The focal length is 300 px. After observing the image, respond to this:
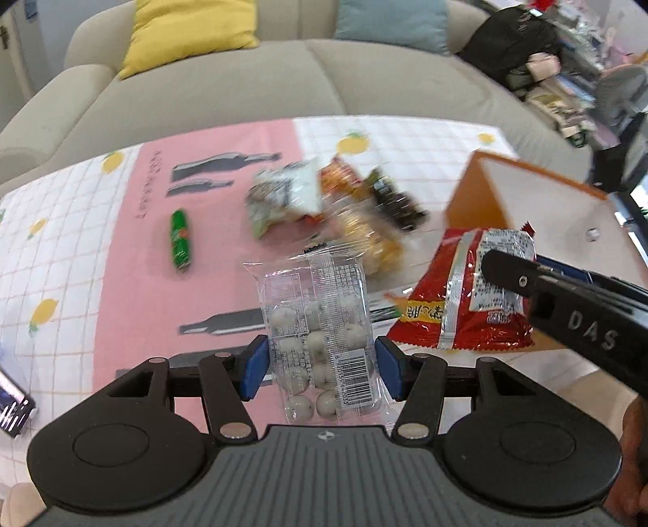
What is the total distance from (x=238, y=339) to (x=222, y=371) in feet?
0.712

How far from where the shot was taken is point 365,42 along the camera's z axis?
860 mm

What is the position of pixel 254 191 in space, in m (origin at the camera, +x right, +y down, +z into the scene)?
(-0.081, -0.091, 0.333)

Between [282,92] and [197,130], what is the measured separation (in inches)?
8.46

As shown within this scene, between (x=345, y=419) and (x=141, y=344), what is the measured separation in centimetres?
25.3

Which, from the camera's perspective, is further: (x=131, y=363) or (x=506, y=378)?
(x=131, y=363)

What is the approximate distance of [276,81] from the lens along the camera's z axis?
2.013 ft

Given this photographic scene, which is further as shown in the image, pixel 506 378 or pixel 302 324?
pixel 302 324

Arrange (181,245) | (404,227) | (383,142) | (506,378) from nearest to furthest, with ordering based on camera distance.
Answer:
(506,378), (181,245), (404,227), (383,142)

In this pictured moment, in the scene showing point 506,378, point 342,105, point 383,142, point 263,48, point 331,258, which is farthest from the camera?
point 263,48

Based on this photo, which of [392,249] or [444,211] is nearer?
[392,249]

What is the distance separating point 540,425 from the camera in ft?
0.170

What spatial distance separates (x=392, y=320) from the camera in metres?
0.312

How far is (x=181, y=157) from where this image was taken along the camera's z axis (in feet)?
1.463

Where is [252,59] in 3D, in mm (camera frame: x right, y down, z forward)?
(-201, -590, 678)

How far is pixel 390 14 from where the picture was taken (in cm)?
79.9

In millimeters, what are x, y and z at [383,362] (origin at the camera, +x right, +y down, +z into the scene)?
(25, 39, 123)

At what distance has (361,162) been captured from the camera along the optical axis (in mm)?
463

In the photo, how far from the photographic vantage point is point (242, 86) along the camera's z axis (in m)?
0.590

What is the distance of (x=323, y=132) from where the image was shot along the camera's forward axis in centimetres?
50.5

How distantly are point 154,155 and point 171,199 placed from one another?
143mm

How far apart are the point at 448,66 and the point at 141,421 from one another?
114.7 centimetres

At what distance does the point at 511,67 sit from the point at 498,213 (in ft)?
3.260
